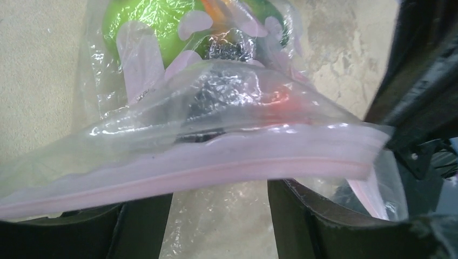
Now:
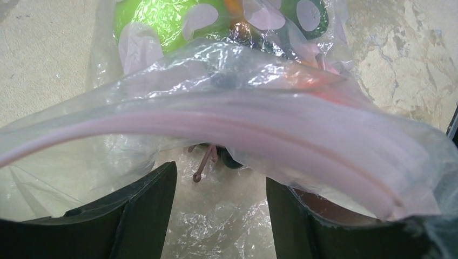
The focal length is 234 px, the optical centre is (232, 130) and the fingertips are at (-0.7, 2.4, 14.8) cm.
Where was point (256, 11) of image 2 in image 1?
[246, 20]
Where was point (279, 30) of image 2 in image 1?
[260, 38]
